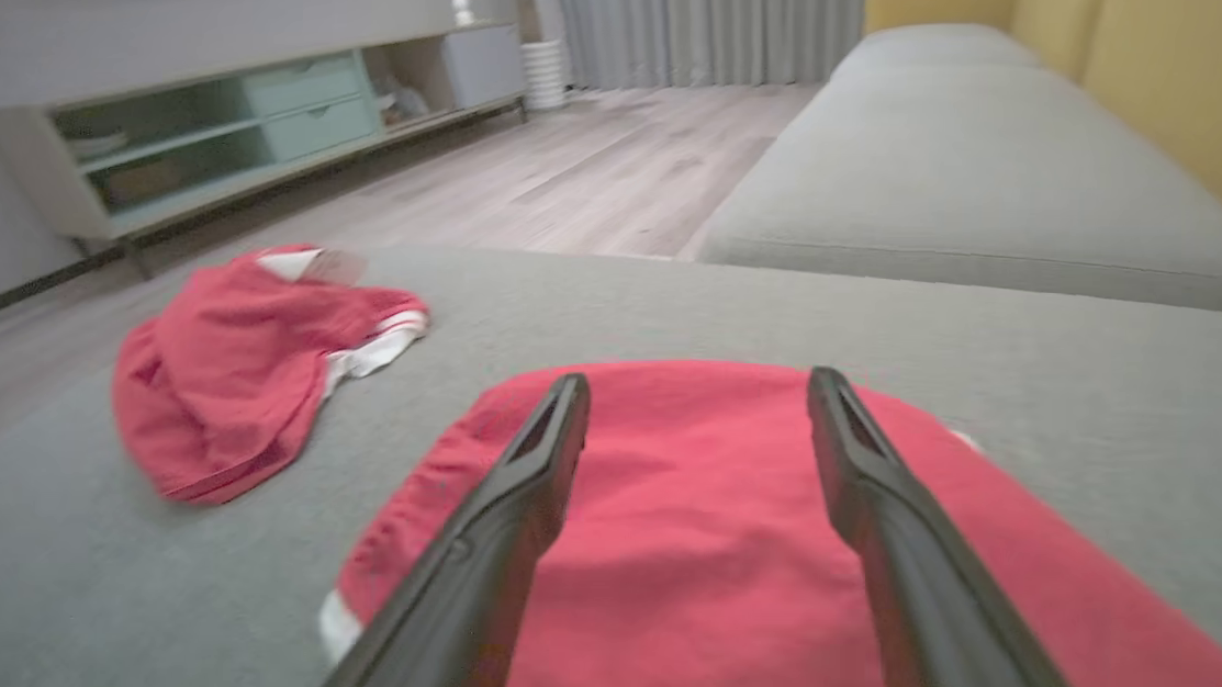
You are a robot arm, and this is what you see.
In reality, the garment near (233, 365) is 14 centimetres wide.
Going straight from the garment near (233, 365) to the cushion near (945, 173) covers 65 centimetres.
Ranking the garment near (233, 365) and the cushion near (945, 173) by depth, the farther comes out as the cushion.
